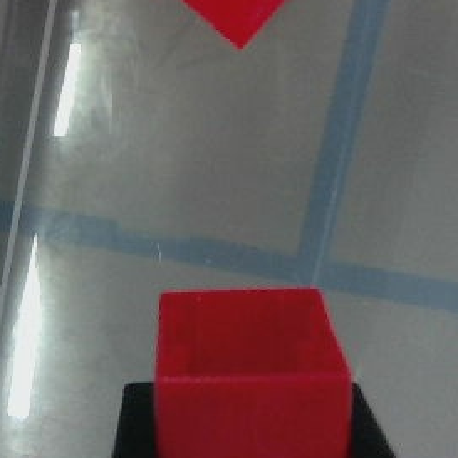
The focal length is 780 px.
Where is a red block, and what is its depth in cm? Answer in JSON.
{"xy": [252, 381], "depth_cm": 11.9}
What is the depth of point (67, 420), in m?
0.254
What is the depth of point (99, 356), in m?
0.249
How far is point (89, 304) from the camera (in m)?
0.246
